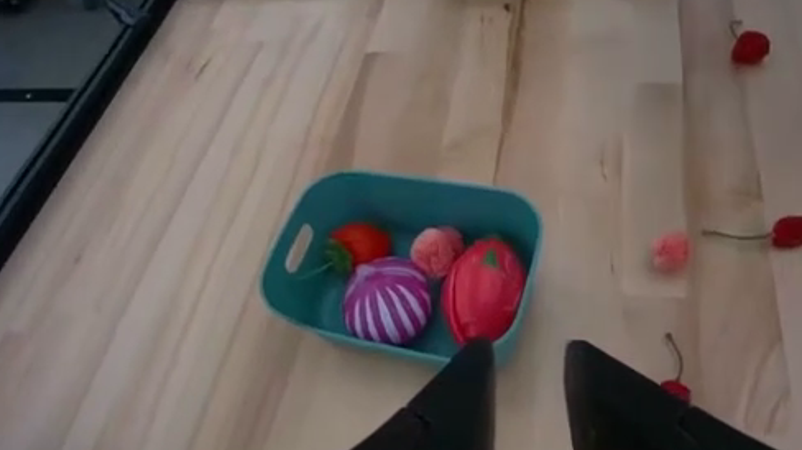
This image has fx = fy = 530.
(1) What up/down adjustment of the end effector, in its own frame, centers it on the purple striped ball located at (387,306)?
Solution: down 2.6 in
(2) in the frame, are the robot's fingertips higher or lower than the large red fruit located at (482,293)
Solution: lower
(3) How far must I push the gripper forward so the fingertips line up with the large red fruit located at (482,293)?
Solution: around 7.1 in
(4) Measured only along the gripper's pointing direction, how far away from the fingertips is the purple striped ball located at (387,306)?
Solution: around 7.3 in
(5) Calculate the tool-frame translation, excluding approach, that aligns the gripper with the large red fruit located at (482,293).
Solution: left 0.4 in; down 2.2 in
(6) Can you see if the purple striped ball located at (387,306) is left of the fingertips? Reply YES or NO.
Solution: YES
